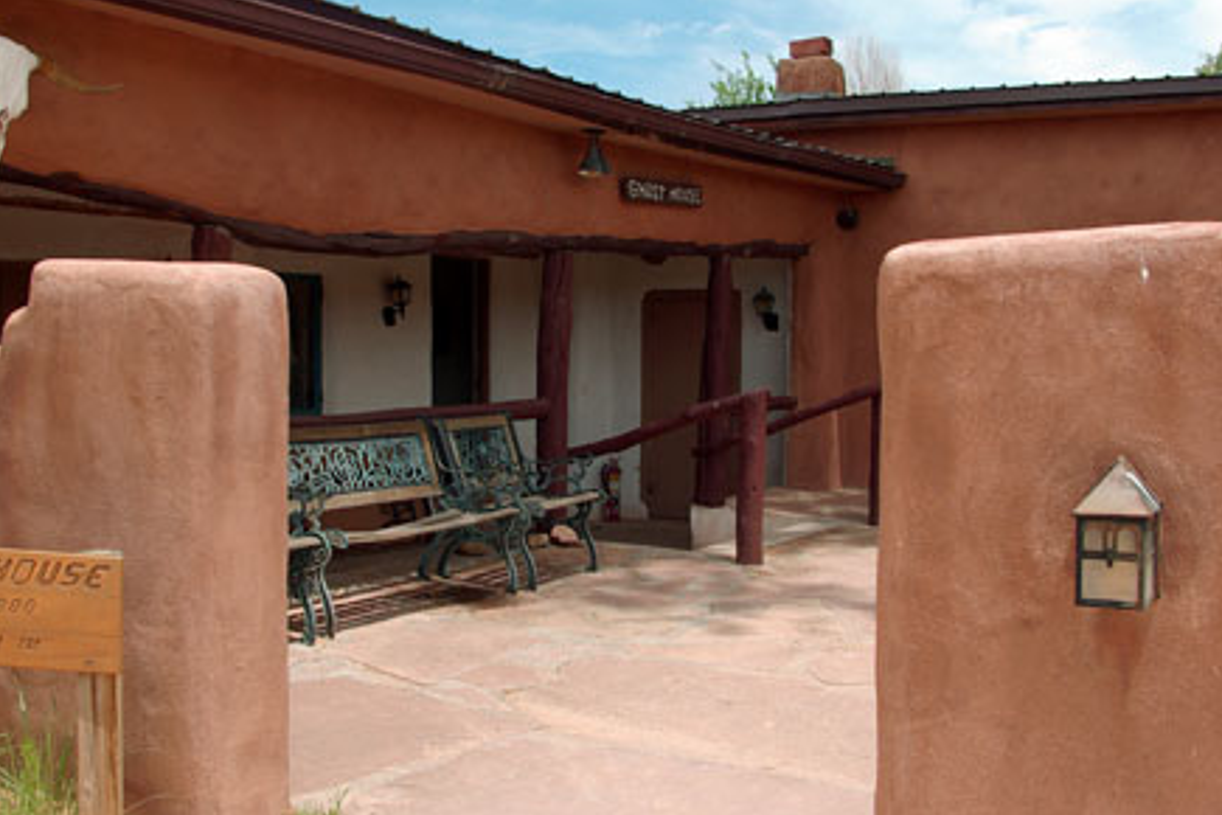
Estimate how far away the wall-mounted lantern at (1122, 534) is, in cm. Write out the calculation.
Edge pixels: (1120, 457), (1114, 609)
Real span ≈ 27.6 cm
Span in pixels = √((1120 - 1114)² + (609 - 457)²) = 152 px
Focal length ≈ 1330 px
Depth = focal length × real span / span in pixels = 1330 × 27.6 / 152 = 241.5 cm
